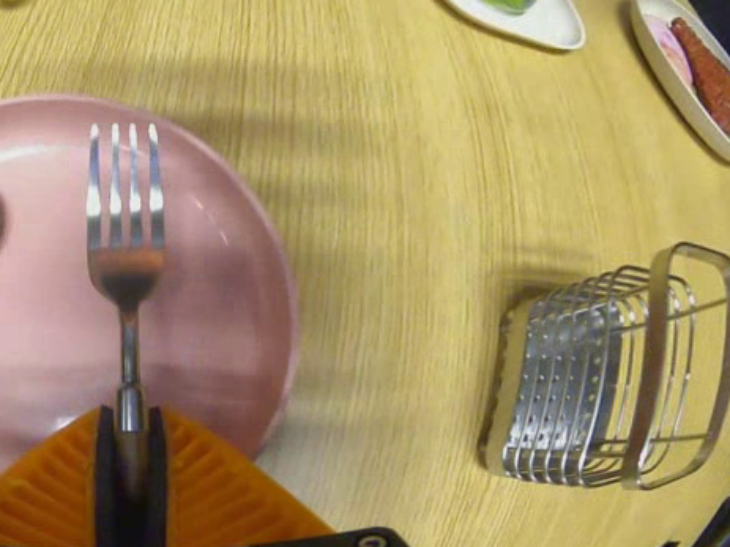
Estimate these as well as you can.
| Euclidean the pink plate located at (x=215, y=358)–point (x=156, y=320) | 3 cm |
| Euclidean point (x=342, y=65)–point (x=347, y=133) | 5 cm |
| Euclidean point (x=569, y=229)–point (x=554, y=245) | 2 cm |
